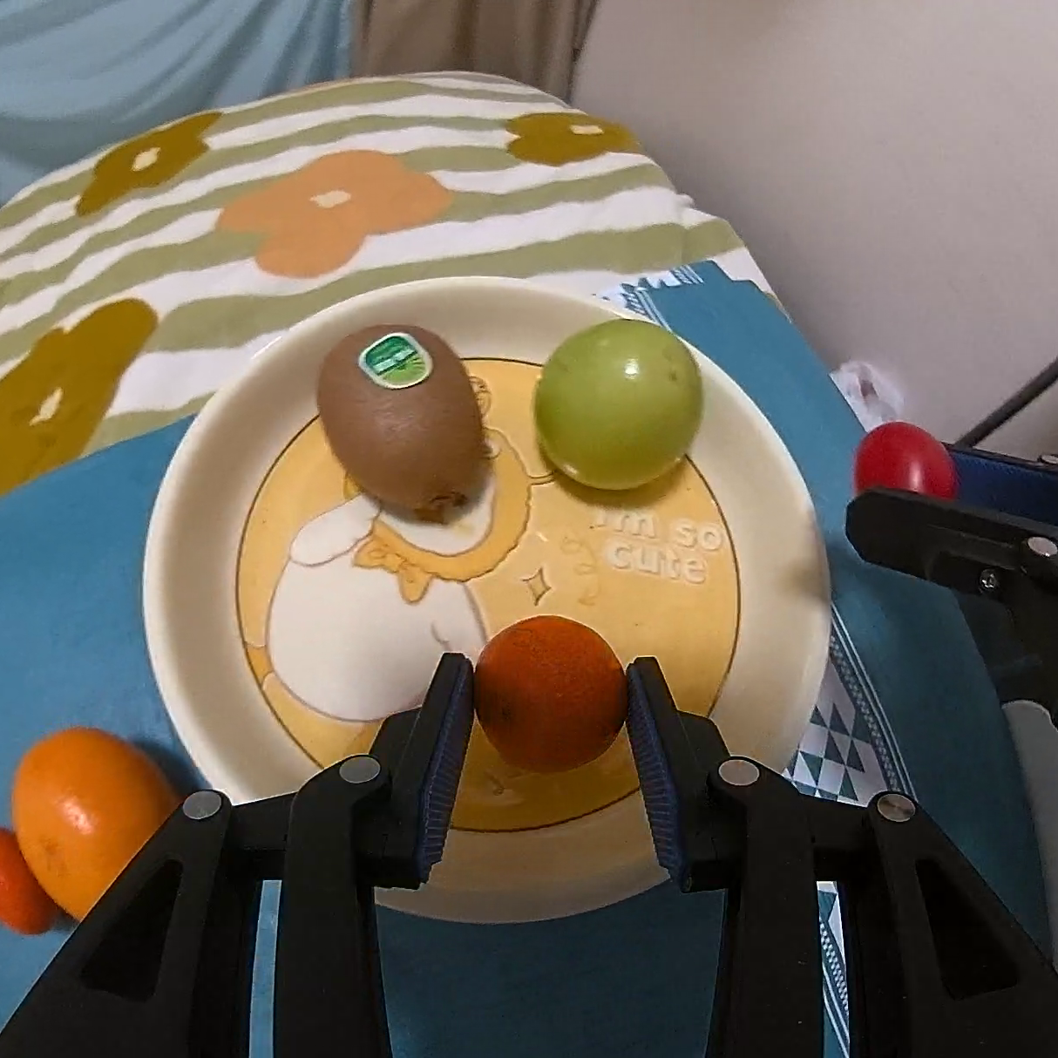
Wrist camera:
Would moving the gripper leftward in the image take it from the green round fruit @ [618, 403] toward the brown kiwi?
yes
In a left-to-right scan of the image, is the cream plate @ [206, 489] met before or after the midpoint?
before
If the arm must approach the brown kiwi from the side without crossing over the green round fruit @ [618, 403] in the image, should it come from the left or right?
left
Going by the picture, should the cream plate @ [206, 489] be shifted right or left to make it more off-centre?
left
